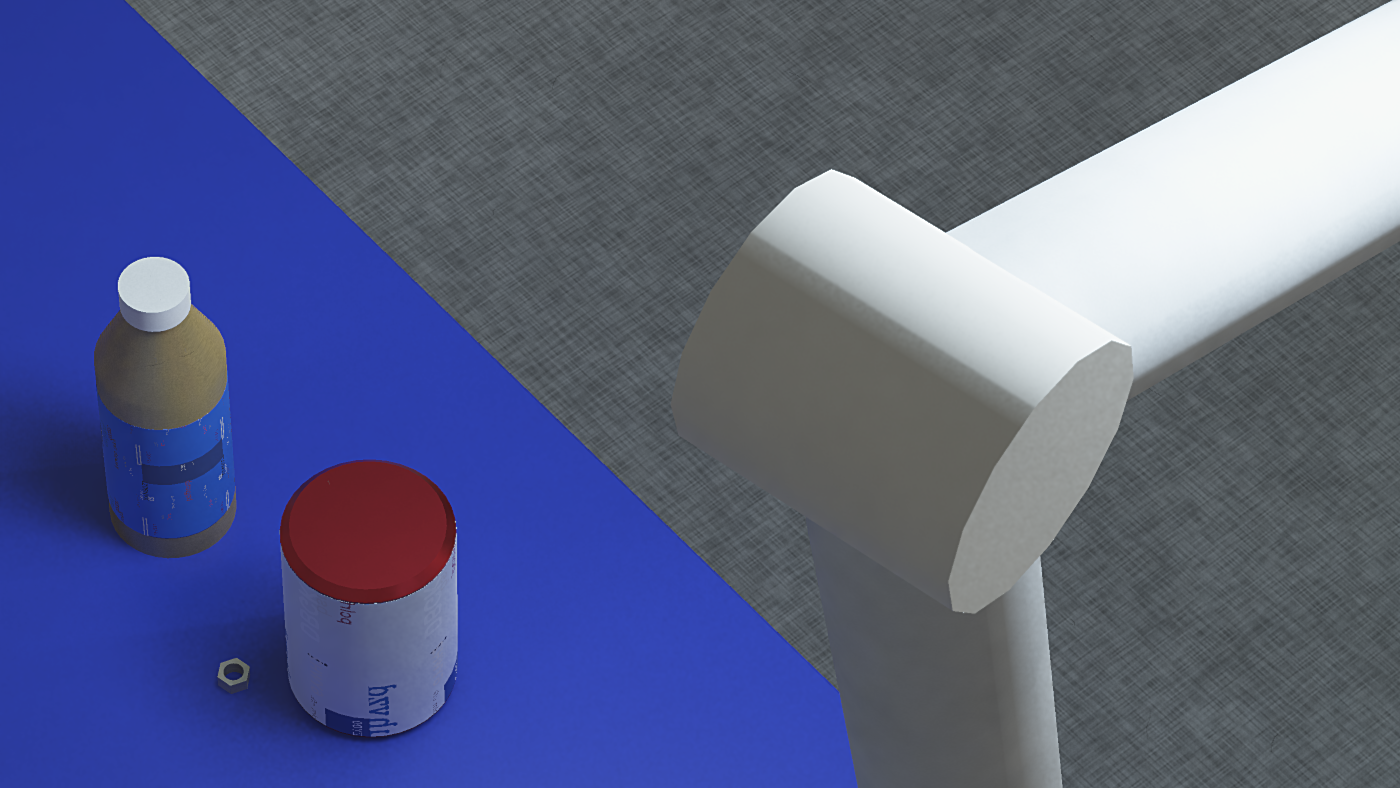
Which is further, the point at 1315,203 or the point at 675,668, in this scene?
the point at 675,668

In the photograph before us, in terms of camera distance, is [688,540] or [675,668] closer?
[675,668]

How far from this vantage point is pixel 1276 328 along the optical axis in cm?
339.6

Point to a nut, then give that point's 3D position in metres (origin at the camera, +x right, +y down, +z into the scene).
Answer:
(230, 668), at (-0.205, 0.120, 2.114)

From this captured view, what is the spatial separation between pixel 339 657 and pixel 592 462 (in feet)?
0.64

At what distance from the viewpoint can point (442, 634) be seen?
2062 mm

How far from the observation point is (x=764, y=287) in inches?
56.03

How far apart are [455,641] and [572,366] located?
4.173 feet

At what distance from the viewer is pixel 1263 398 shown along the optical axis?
3.36m

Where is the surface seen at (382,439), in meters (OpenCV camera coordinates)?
(-0.144, 0.021, 2.196)

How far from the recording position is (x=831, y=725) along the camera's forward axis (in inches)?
83.09

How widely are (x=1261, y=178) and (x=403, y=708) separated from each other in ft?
2.16

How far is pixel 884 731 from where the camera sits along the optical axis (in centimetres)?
160.9

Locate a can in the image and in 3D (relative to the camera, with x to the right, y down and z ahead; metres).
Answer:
(370, 597), at (-0.137, 0.084, 2.012)

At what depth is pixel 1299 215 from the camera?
1.54m

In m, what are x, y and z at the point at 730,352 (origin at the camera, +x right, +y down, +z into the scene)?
(0.009, -0.012, 1.426)

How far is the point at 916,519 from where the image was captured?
55.43 inches

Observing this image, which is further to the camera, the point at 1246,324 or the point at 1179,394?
the point at 1179,394

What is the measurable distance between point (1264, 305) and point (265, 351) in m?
0.78
